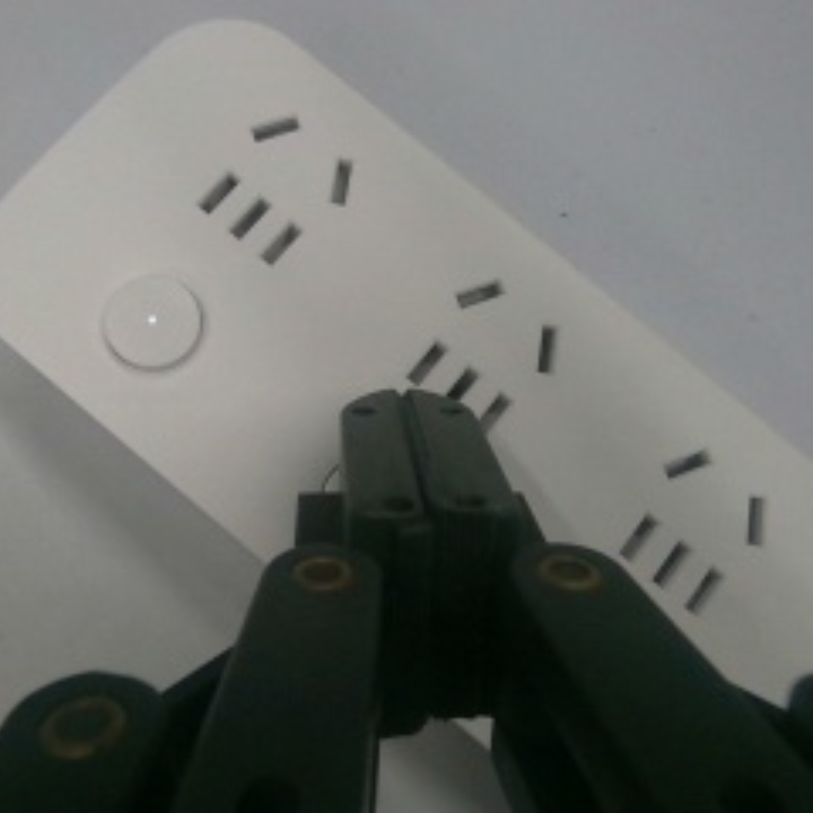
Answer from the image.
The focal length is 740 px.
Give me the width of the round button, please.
1.4 centimetres.

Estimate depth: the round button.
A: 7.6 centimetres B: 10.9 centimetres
B

